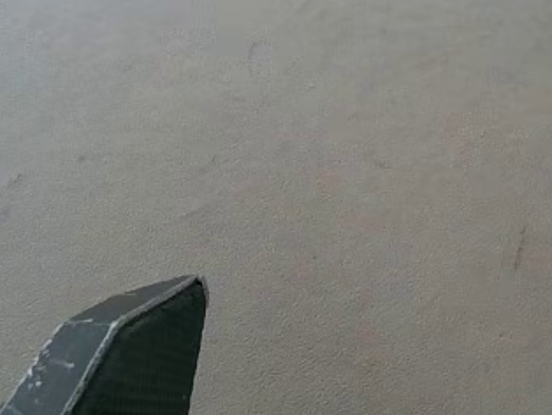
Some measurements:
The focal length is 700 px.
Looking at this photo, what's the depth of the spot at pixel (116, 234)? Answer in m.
0.139 metres
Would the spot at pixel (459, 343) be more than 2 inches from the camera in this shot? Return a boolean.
True
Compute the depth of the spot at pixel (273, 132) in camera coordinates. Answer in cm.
15.4 centimetres
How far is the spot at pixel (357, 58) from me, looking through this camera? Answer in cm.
16.6 centimetres
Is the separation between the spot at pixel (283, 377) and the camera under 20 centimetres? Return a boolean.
True
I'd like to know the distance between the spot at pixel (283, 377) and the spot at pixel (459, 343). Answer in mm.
32 millimetres
